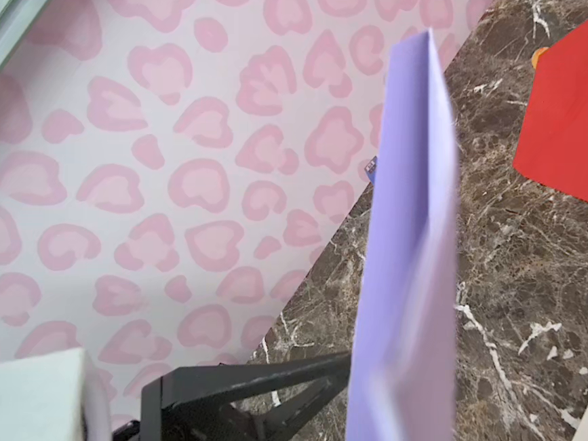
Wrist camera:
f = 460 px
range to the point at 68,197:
619 millimeters.
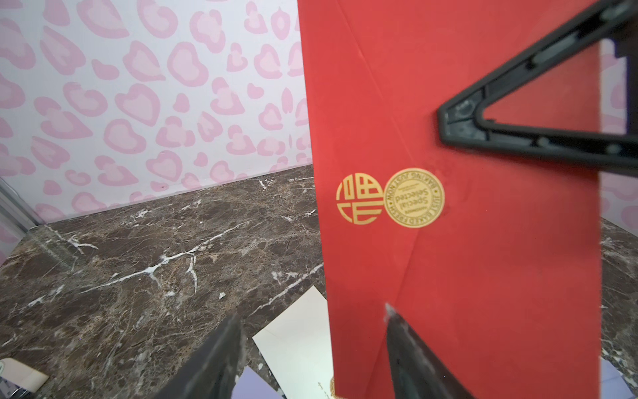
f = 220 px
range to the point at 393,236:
101 millimeters.
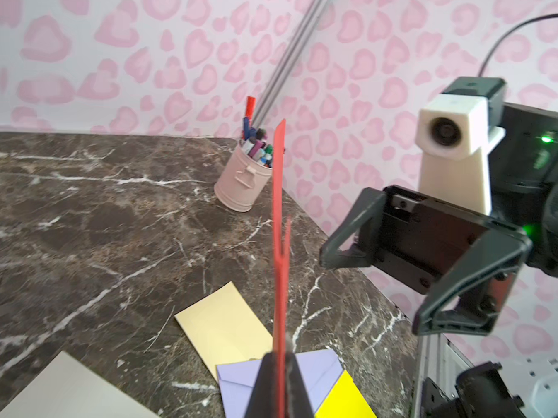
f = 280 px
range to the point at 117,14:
437 millimeters.
